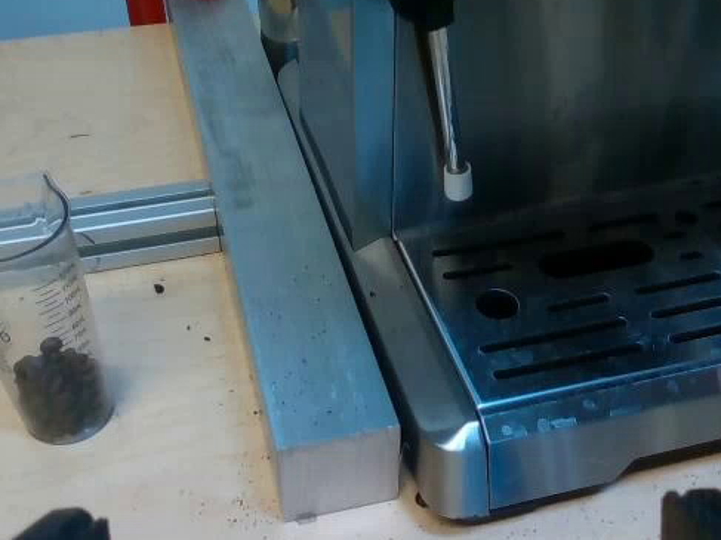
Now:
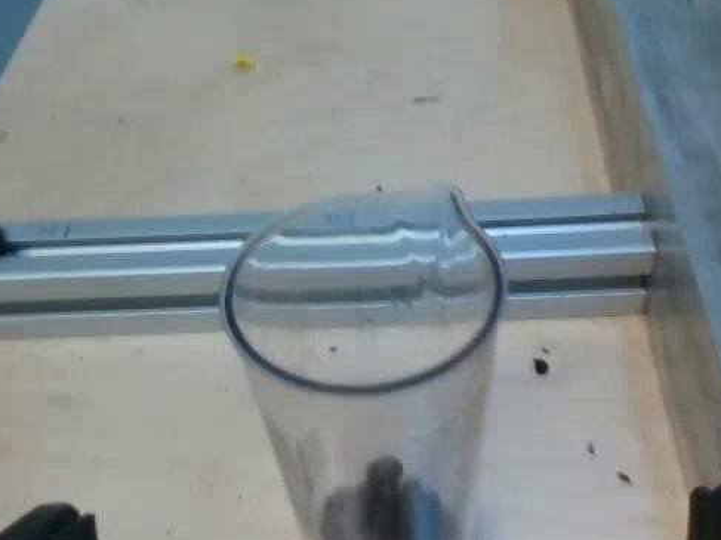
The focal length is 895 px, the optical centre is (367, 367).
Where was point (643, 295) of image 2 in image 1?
[216, 239]
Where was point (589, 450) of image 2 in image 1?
[188, 328]
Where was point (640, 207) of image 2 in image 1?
[206, 187]
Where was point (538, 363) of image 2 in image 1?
[157, 287]
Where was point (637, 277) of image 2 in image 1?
[210, 228]
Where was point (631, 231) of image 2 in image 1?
[202, 201]
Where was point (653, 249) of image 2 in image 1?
[213, 209]
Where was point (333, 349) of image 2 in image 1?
[23, 297]
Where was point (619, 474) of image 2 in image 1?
[204, 337]
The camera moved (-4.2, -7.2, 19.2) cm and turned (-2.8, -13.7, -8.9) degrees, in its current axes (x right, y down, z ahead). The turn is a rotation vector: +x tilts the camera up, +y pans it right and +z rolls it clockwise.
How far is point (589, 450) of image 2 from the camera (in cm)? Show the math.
Same point in image 1: (188, 328)
Lens distortion: small
Without the rotation = (188, 328) rotated by (2.8, 13.7, 8.9) degrees = (415, 275)
Shift in y = 275 - 450 = -175 px
Pixels from centre = 275 - 367 = -92 px
Depth = (focal length × move down - pixels from centre × move ahead) / shift = (895 × (-7.2) - (-92) × 19.2) / (-175) = (-6444 - (-1766.4)) / (-175) = -4677.6 / (-175) = 26.7 cm
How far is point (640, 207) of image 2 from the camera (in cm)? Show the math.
Same point in image 1: (206, 187)
Lens distortion: small
Without the rotation = (206, 187) rotated by (2.8, 13.7, 8.9) degrees = (454, 137)
Shift in x = 454 - 640 = -186 px
Pixels from centre = 454 - 367 = 87 px
Depth = (focal length × move right - pixels from centre × move ahead) / shift = (895 × (-4.2) - 87 × 19.2) / (-186) = (-3759 - 1670.4) / (-186) = -5429.4 / (-186) = 29.2 cm
